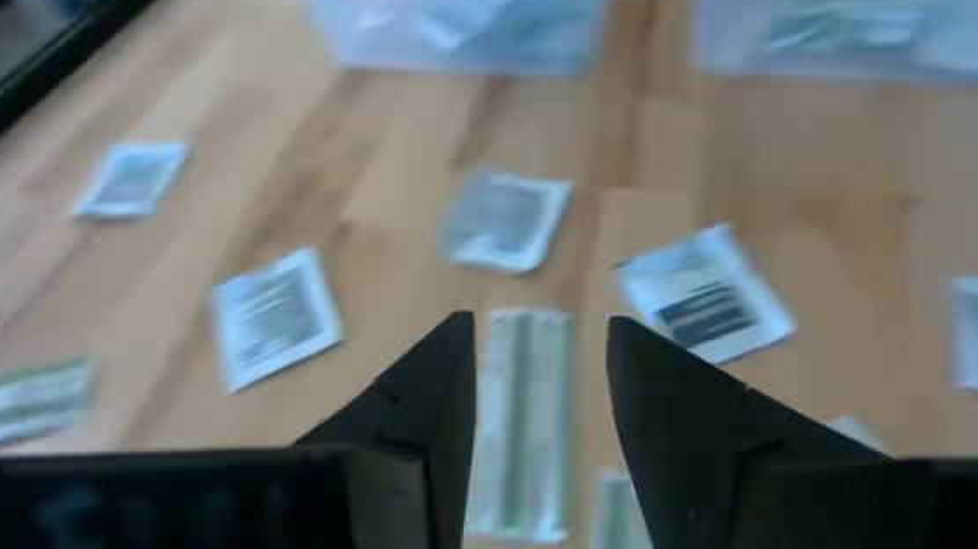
> how far forward along the tool axis is the green strip seen at (523,393) relative to the finger tips
Use cm. No need to be exact.
9
> Up or down, going by the wrist camera, to point the end effector at the green strip seen at (523,393)?
down
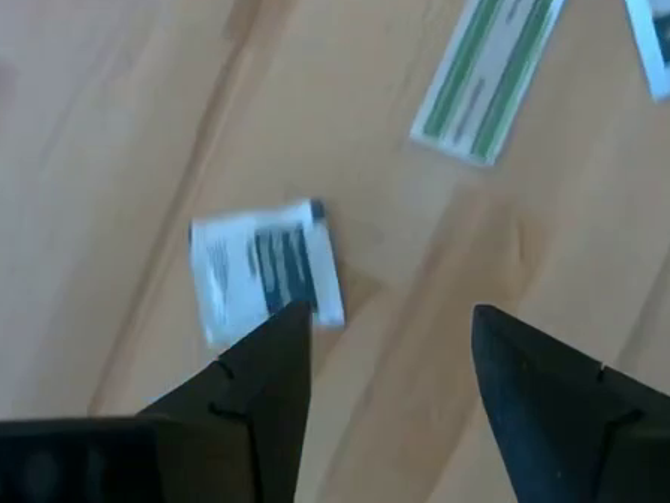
> how far forward along the tool axis is the strip relative to the finger tips
Use cm. No need to be exact.
11
> Up or down, going by the wrist camera, to point the end effector at the strip?
up
